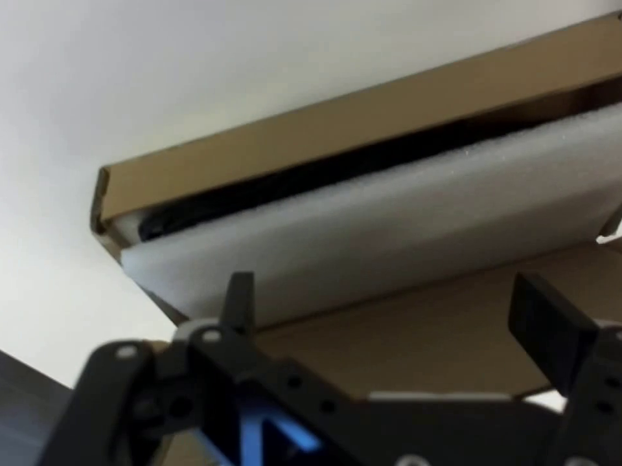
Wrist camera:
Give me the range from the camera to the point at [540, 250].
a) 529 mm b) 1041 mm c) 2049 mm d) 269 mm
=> d
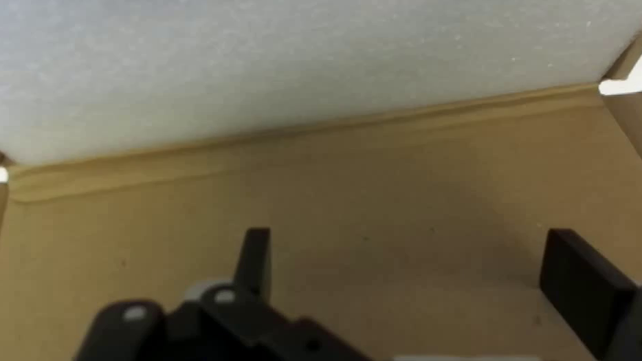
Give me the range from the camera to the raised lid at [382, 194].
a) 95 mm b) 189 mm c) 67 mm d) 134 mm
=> b
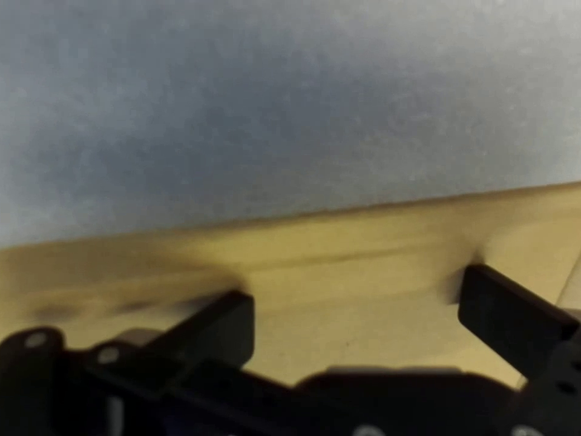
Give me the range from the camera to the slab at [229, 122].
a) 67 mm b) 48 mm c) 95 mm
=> c
